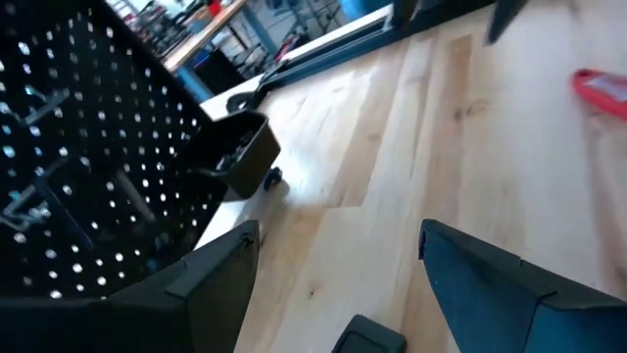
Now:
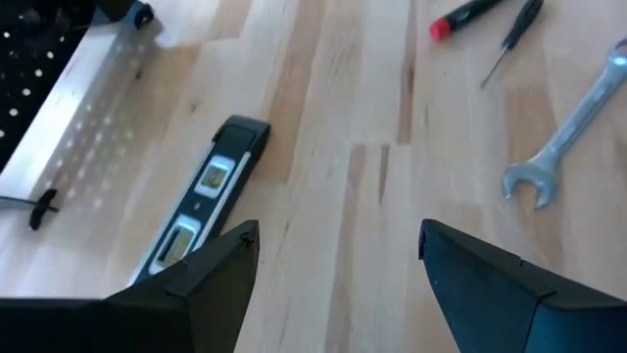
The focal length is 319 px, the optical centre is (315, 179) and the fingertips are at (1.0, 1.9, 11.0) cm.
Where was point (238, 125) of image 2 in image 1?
[365, 334]
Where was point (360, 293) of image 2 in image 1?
out of view
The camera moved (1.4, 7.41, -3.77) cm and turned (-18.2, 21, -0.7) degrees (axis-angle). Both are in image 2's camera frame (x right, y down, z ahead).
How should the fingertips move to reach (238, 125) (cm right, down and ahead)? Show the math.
Same point in image 1: (365, 334)
Lens distortion: small
Without the rotation = (365, 334) rotated by (18.2, -21, 0.7) degrees = (245, 222)
Shift in y = 222 − 125 = 97 px
Pixels from centre = 222 − 179 = 43 px
Depth = (focal length × move down − pixels from centre × move ahead) / shift = (319 × 7.41 − 43 × (-3.77)) / 97 = (2363.79 − (-162.11)) / 97 = 2525.9 / 97 = 26.0 cm
Right of the camera = (x − centre x) × depth / focal length = (238 − 315) × 26.0 / 319 = -6.3 cm
Down from the camera = (y − centre y) × depth / focal length = (125 − 179) × 26.0 / 319 = -4.4 cm
From the fingertips = (right, down, depth) − fingertips = (-6.3, -4.4, 26.0) − (1.0, 1.9, 11.0) = (-7.3, -6.3, 15.0) cm
Between the fingers? no
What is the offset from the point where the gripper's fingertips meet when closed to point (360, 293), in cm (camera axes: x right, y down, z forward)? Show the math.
Same point in image 1: out of view, so can't triangulate
Depth ≈ 19.2 cm
Right of the camera = (x − centre x) × depth / focal length = (360 − 315) × 19.2 / 319 = 2.7 cm
Down from the camera = (y − centre y) × depth / focal length = (293 − 179) × 19.2 / 319 = 6.9 cm
From the fingertips = (right, down, depth) − fingertips = (2.7, 6.9, 19.2) − (1.0, 1.9, 11.0) = (1.7, 5.0, 8.2) cm
Between the fingers? no
